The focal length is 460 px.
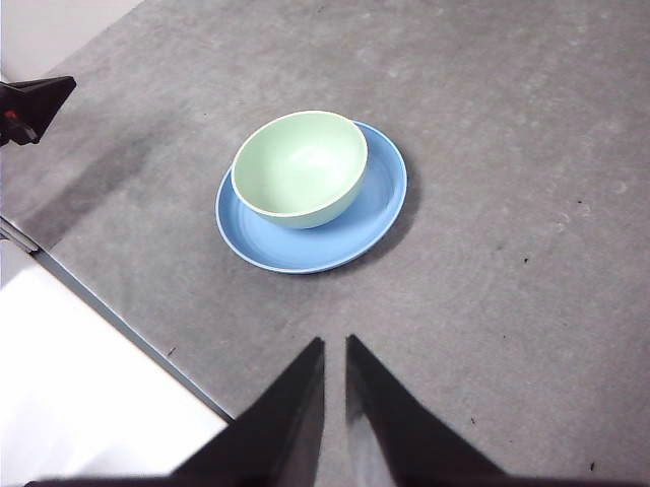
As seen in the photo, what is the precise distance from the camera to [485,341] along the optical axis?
372 millimetres

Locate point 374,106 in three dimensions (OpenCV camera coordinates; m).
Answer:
(0.049, -0.163, 0.547)

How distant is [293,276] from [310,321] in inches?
2.02

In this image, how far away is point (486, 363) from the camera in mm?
362

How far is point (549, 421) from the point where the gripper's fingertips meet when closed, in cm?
28.0

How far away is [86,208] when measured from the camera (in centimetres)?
54.5

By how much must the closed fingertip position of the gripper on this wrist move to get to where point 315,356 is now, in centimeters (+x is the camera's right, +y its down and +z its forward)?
(-0.5, -0.2, -1.4)

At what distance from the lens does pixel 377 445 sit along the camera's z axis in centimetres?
7.8

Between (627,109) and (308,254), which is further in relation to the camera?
(627,109)

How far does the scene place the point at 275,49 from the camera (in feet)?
2.119

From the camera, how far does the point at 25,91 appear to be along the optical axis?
1.492 feet

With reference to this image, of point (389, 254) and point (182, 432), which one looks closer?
point (182, 432)

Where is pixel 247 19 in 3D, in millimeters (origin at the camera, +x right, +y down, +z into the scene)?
(-131, -340, 702)

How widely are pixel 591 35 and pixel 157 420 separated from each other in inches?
24.34

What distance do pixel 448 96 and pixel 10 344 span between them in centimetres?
53.5

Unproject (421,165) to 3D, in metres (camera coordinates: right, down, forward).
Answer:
(0.093, -0.081, 0.482)

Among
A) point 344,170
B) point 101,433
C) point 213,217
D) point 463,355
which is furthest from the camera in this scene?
point 213,217

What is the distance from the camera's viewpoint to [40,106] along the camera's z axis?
0.473 m

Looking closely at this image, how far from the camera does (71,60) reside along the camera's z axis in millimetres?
735

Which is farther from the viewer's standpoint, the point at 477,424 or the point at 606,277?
the point at 606,277

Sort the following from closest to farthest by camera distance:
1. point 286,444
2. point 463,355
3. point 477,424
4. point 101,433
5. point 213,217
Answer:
point 286,444, point 477,424, point 463,355, point 101,433, point 213,217

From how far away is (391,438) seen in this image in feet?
0.245

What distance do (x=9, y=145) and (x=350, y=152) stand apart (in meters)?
0.508

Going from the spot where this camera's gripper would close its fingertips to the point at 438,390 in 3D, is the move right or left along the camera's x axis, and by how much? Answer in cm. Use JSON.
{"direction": "right", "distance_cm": 8.1}

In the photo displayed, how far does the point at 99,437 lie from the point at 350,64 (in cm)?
50.0

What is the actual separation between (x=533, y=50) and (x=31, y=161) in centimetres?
65.3

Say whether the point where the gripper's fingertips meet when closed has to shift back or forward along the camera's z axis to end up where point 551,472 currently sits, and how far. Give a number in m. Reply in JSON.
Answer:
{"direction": "forward", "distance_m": 0.193}
